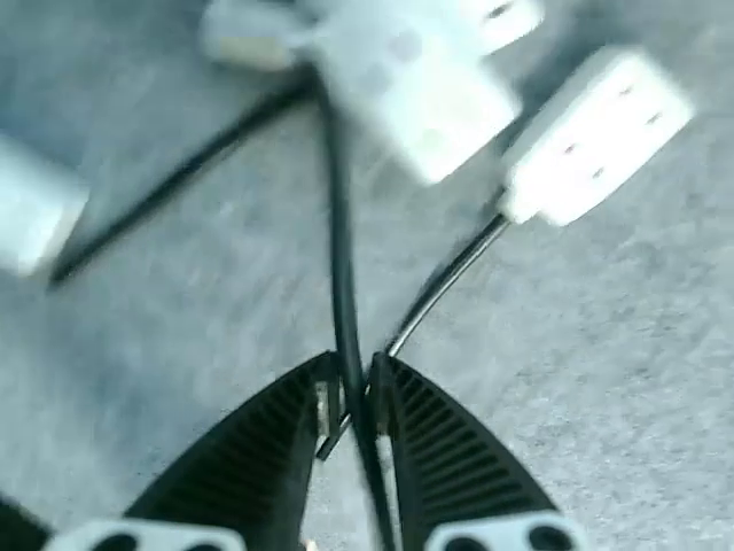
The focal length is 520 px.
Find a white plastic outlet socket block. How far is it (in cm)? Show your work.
Location: (615, 114)
Edges: (547, 106), (623, 181)
Size in the image = sqrt((623 - 547)^2 + (181 - 106)^2) = 107 px
Real size ≈ 3.4 cm
Distance = focal length * real size / size in the image = 520 * 3.4 / 107 = 16.5 cm
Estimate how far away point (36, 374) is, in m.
0.205
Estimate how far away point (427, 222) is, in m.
0.184
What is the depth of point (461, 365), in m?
0.209
